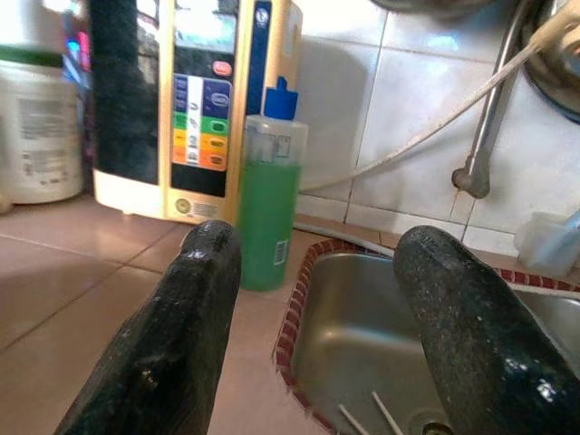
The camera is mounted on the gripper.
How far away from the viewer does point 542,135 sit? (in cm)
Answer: 52.3 centimetres from the camera.
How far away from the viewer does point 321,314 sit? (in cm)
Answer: 51.8 centimetres from the camera.
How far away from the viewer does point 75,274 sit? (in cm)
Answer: 36.1 centimetres from the camera.
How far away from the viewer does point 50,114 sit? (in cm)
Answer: 46.7 centimetres from the camera.
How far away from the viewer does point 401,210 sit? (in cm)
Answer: 59.1 centimetres from the camera.
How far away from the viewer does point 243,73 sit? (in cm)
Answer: 38.5 centimetres from the camera.
